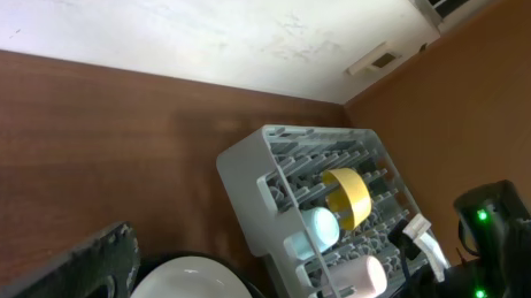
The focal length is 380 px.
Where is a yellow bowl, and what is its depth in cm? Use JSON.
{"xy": [349, 199], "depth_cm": 65.1}
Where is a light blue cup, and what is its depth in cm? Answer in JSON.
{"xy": [318, 219], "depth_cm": 54.4}
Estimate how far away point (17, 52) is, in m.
0.439
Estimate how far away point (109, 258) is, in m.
0.083
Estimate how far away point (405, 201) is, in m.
0.942
